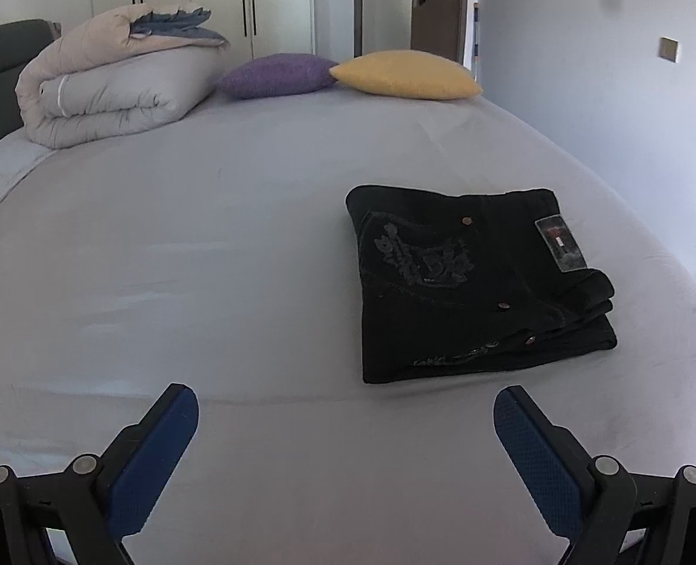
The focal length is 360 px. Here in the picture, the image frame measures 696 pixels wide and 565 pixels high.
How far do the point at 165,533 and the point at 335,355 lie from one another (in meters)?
0.21

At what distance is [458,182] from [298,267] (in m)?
0.33

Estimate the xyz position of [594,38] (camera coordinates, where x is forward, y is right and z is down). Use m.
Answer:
(1.172, 1.223, -1.228)

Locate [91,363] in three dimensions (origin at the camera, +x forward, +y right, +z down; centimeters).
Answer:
(29.9, -26.5, 8.2)

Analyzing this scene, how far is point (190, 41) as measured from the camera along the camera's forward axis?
1014mm

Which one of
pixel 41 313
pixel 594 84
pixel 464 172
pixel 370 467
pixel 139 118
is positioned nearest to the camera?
pixel 370 467

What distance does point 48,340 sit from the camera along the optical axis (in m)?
0.31

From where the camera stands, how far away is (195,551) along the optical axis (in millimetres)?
182

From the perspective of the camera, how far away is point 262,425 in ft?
0.87

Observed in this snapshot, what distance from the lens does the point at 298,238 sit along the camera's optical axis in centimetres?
46.2

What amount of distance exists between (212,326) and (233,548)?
0.22 metres

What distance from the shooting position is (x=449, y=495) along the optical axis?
0.723 feet

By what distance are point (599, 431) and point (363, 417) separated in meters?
0.21

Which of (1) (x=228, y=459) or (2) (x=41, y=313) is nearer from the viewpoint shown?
(1) (x=228, y=459)

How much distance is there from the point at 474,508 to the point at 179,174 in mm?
682

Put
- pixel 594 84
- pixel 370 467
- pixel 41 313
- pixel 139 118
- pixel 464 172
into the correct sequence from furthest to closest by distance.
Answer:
pixel 594 84, pixel 139 118, pixel 464 172, pixel 41 313, pixel 370 467

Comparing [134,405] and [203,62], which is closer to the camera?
[134,405]

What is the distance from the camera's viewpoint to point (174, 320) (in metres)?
0.35

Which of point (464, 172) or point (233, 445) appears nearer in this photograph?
point (233, 445)

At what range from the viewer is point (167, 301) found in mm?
369

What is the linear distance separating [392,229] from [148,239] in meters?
0.33

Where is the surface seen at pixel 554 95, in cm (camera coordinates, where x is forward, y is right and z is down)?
(162.5, 117.8, -107.4)

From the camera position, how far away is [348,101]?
0.96 meters
